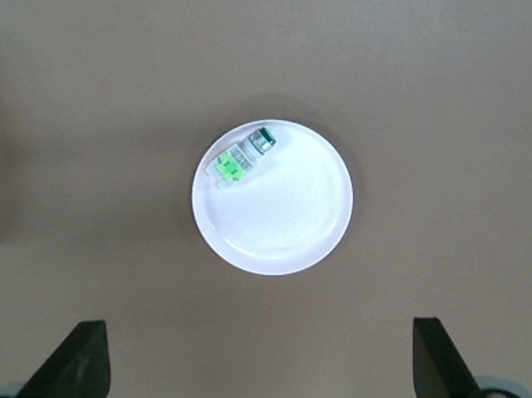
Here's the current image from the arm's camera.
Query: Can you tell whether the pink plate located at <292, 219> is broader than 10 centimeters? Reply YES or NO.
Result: YES
